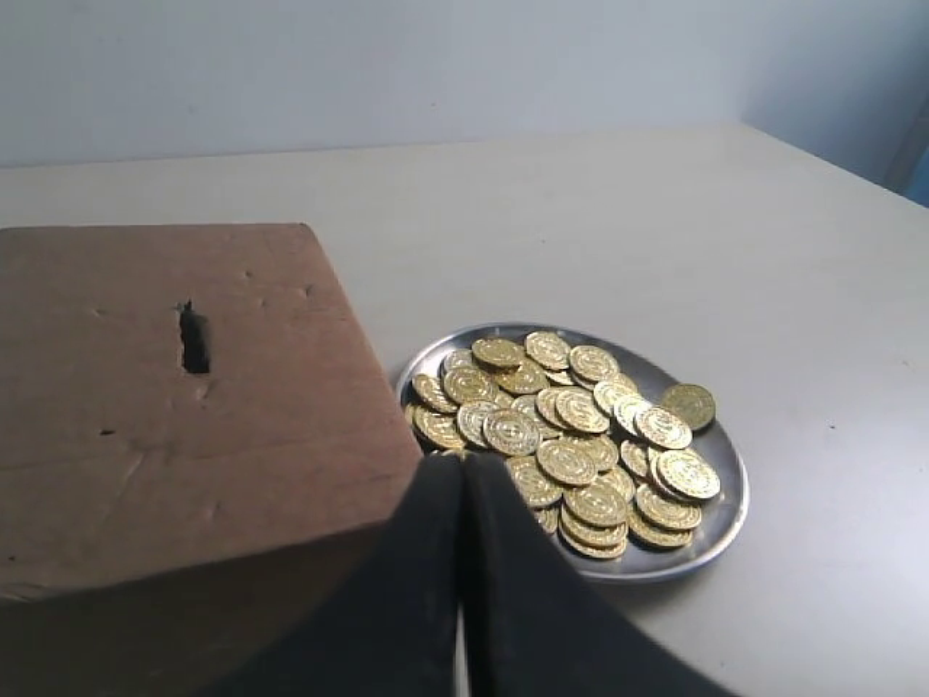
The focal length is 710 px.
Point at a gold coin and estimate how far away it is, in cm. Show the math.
Pixel: (511, 431)
Edges: (484, 432), (539, 432)
Apparent span = 539 - 484 = 55 px
Actual span ≈ 3.3 cm
Depth = focal length × actual span / apparent span = 710 × 3.3 / 55 = 42.6 cm
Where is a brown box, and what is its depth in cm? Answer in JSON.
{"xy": [153, 461], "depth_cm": 21.6}
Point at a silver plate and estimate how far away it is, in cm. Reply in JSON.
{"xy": [723, 514], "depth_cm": 38.3}
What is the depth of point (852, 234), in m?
0.79
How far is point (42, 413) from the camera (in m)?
0.23
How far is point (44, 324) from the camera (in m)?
0.26
